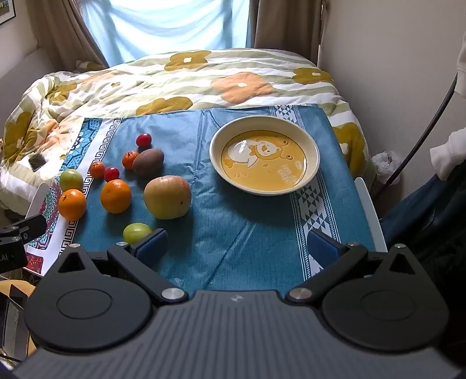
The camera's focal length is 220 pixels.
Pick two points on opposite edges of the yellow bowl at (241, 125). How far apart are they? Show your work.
True size: about 19.7 cm
Opposite edges: (209, 152), (320, 159)
Size in pixels = sqrt((320 - 209)^2 + (159 - 152)^2) = 111 px
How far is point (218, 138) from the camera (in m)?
0.409
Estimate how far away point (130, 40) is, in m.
1.307
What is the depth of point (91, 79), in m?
1.030
